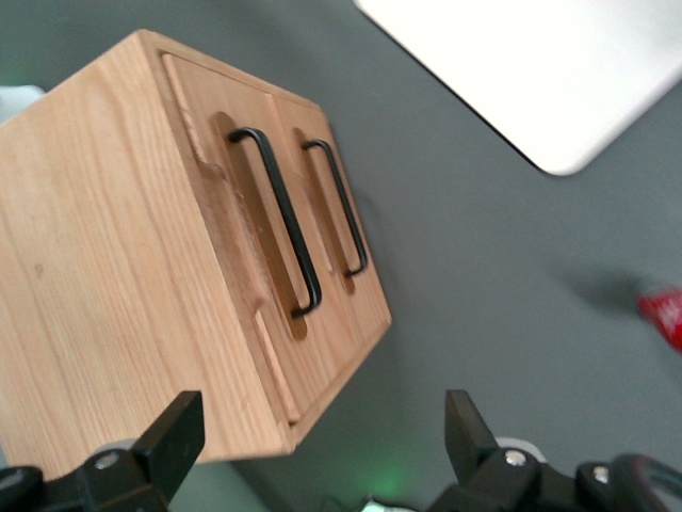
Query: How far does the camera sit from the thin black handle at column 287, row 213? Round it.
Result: 35 cm
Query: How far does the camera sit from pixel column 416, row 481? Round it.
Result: 65 cm
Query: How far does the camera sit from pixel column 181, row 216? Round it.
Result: 30 cm
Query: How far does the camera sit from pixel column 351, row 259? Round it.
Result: 52 cm
